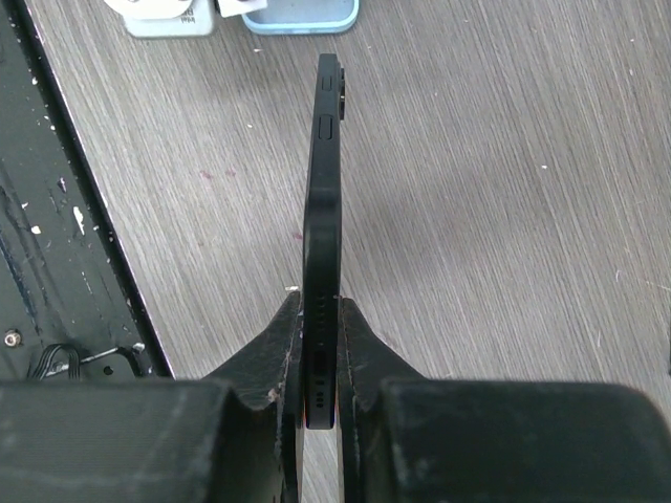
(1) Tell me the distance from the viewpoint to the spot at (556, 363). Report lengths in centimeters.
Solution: 32.7 cm.
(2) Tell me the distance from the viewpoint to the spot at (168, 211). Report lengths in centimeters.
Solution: 29.8 cm.
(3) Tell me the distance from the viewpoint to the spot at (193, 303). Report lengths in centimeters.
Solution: 30.3 cm.
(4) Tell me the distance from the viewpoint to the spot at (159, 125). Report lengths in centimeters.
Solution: 29.4 cm.
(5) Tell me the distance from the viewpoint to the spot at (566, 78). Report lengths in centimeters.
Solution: 31.5 cm.
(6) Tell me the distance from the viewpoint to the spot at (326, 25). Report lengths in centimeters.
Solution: 29.7 cm.
